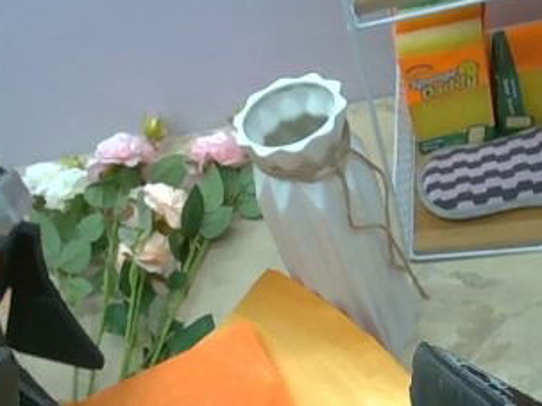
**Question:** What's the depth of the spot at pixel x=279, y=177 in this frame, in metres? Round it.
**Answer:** 0.43

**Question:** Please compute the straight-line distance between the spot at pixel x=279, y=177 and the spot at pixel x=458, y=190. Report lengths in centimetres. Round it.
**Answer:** 25

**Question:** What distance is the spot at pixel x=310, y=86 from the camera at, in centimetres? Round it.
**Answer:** 45

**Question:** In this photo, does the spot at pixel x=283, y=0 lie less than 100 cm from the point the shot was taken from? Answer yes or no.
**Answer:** yes

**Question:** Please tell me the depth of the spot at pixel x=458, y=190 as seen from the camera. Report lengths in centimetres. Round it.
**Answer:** 62

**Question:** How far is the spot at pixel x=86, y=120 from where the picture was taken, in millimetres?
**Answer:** 865

